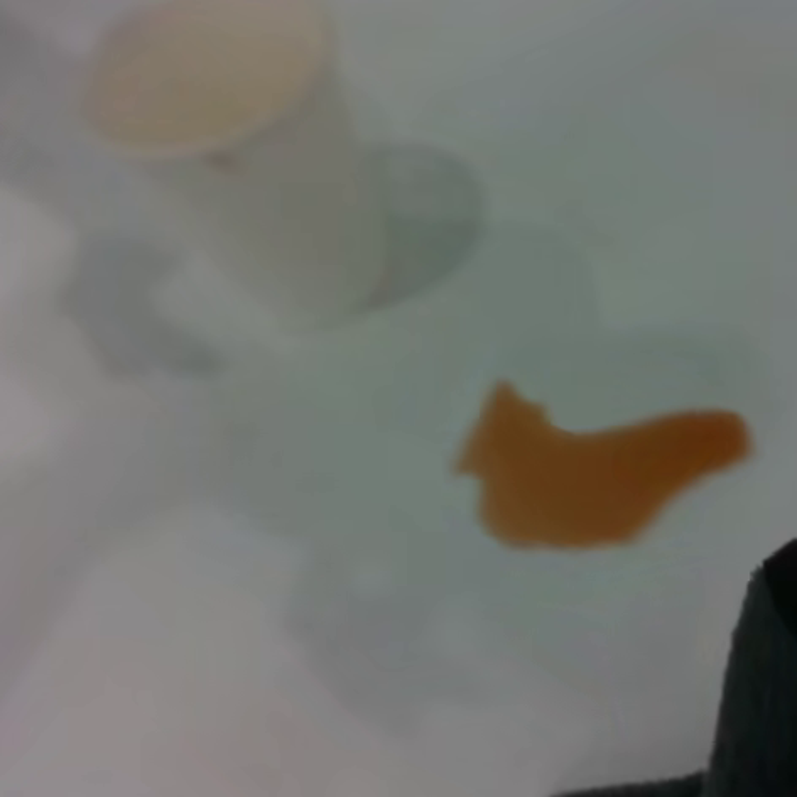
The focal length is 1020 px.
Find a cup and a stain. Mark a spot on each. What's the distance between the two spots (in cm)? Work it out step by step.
Cup: pixel (211, 92), depth ≈ 29.6 cm
Stain: pixel (559, 488), depth ≈ 27.1 cm
Gap across the image ≈ 14.9 cm
Depth gap = 29.6 - 27.1 = 2.5 cm
Total distance = sqrt(gap across the image^2 + depth gap^2) = sqrt(14.9^2 + 2.5^2) = 15.1 cm
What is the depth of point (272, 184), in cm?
26.5
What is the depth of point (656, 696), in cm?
23.5
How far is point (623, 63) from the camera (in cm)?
35.8
